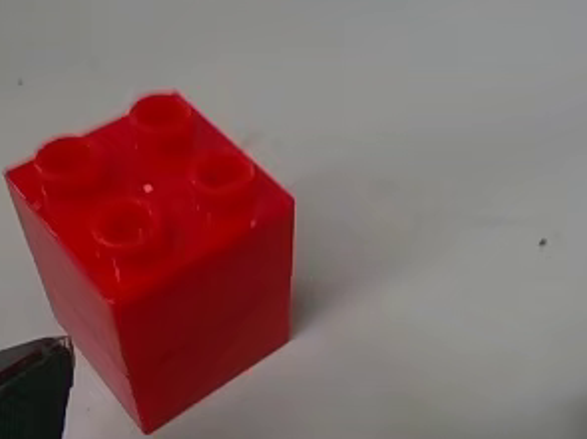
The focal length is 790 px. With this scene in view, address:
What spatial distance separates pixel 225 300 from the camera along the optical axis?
0.391ft

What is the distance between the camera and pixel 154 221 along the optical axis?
0.11 meters

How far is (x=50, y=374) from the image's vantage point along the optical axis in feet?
0.29

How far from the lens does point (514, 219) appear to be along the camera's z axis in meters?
0.16

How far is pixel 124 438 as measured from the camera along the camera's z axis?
4.95 inches

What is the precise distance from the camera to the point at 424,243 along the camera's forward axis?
0.15m

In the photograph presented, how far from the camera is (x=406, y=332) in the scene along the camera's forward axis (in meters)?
0.14

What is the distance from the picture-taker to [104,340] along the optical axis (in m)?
0.12
